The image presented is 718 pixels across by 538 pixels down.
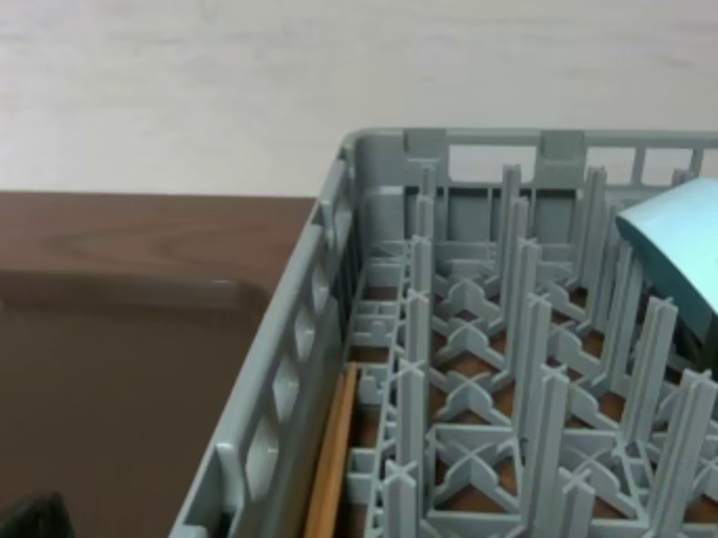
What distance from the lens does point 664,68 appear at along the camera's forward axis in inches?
20.73

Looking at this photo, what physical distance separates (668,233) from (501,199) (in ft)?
0.594

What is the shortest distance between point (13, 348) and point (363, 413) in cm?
23.0

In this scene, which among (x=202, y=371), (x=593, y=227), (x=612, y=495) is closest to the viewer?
(x=612, y=495)

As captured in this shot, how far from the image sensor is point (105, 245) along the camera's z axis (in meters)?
0.552

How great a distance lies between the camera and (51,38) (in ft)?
1.930

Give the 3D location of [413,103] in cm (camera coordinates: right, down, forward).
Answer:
(4.6, -13.7, 56.9)

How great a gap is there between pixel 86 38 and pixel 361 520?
47.6 centimetres

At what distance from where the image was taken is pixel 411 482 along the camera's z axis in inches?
7.87

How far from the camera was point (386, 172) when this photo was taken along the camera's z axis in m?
0.473

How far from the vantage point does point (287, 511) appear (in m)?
0.255

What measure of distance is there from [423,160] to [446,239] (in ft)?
0.194

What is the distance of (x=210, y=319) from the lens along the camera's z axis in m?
0.447

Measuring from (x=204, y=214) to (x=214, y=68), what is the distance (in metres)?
0.122

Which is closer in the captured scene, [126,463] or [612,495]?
[612,495]

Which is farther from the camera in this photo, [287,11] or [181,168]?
[181,168]

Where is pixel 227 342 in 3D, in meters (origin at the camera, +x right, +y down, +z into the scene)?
(-0.080, 0.045, 0.422)

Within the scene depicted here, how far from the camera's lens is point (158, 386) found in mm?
387

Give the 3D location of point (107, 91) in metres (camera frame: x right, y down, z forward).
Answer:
(-0.215, -0.153, 0.603)

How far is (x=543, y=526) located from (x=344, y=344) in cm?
15.3

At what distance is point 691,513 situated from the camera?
0.284 meters

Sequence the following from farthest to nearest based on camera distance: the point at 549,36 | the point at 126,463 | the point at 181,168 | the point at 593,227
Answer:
the point at 181,168
the point at 549,36
the point at 593,227
the point at 126,463
